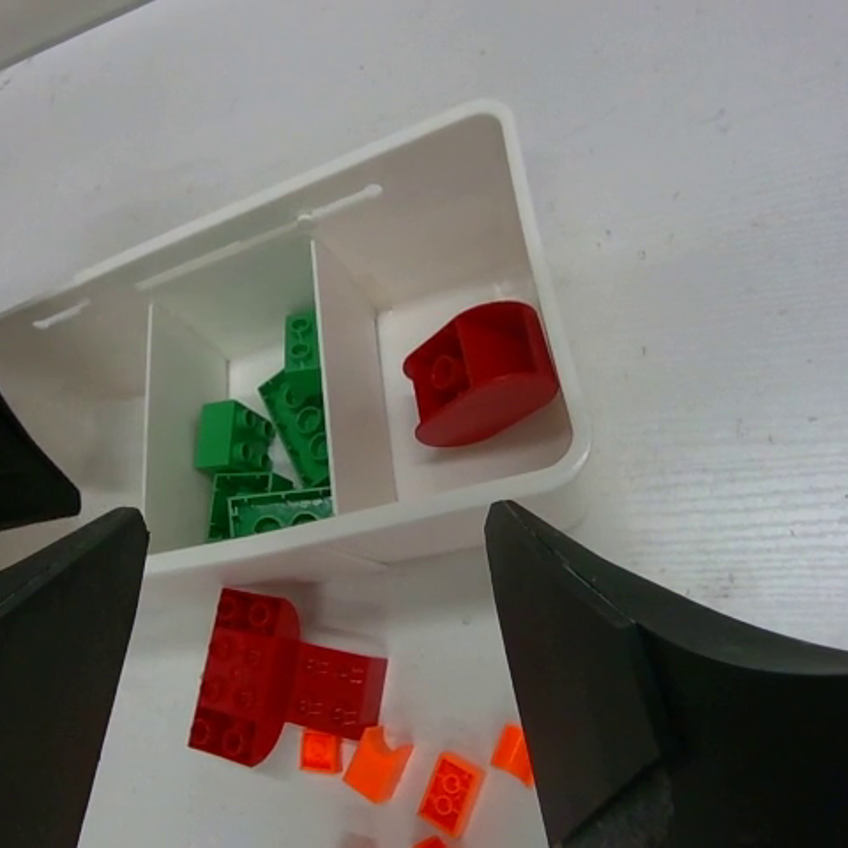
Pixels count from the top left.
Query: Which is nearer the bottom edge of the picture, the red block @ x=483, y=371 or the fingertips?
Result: The fingertips are nearer the bottom of the picture than the red block @ x=483, y=371.
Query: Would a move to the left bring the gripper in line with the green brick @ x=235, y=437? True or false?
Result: true
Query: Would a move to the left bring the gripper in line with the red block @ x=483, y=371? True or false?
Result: false
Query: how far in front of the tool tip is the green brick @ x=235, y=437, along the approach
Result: Still 11.8 cm.
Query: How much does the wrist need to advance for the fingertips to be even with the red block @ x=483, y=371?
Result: Estimated 9.4 cm.
